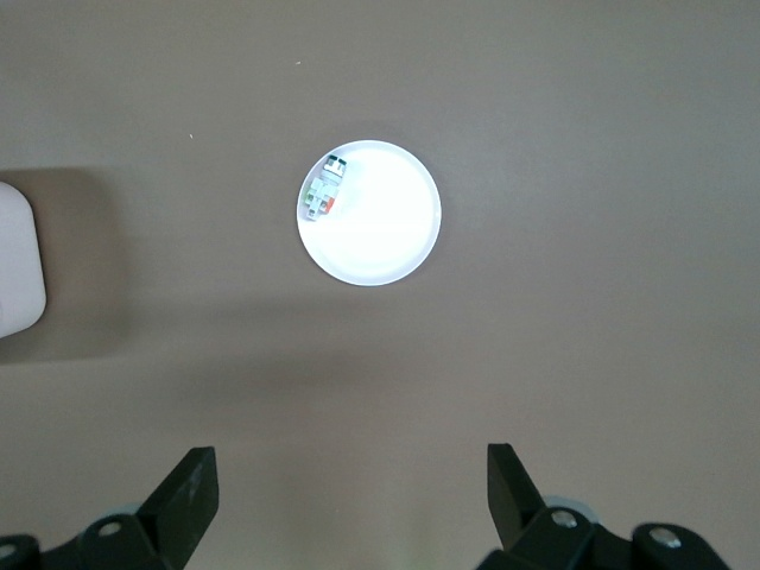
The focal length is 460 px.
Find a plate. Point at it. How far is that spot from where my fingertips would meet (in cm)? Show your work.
Where the fingertips would meet: at (352, 454), depth ≈ 16.4 cm
Plate: at (378, 230), depth ≈ 60.3 cm
Forward = object depth - fingertip depth = 60.3 - 16.4 = 43.9 cm
Right of the fingertips ≈ 0.5 cm
Down from the fingertips ≈ -13.3 cm
Distance = √(forward² + right² + down²) = √(43.9² + 0.5² + (-13.3)²) = 45.9 cm
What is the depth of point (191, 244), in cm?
61.0
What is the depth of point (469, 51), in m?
0.578
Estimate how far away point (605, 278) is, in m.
0.611
